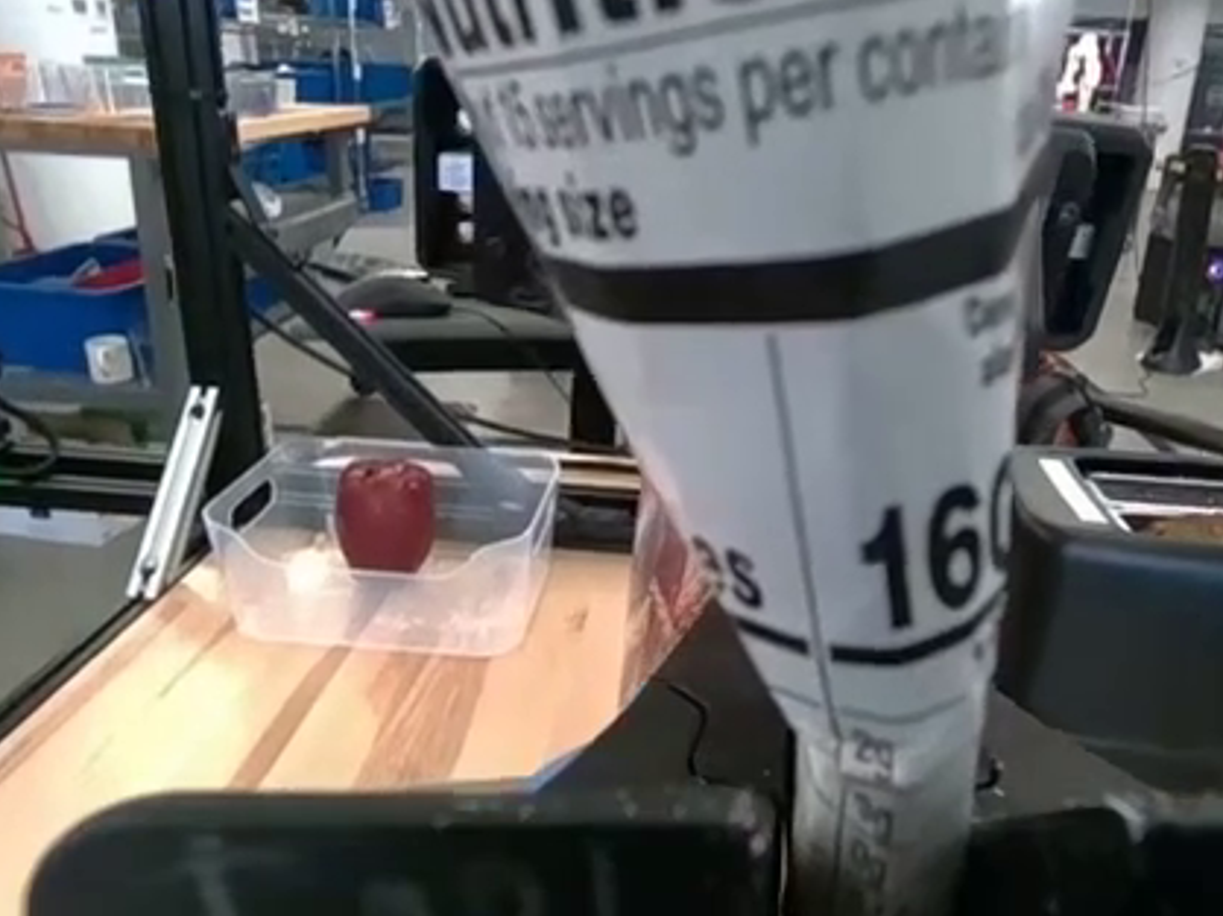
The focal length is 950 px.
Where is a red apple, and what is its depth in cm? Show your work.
Location: (384, 490)
Edges: (335, 516), (434, 516)
Apparent span = 434 - 335 = 99 px
Physical span ≈ 6.4 cm
Depth = focal length × physical span / apparent span = 950 × 6.4 / 99 = 61.4 cm
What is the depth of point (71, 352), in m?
2.380
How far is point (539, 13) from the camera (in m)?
0.046
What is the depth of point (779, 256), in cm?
4.7
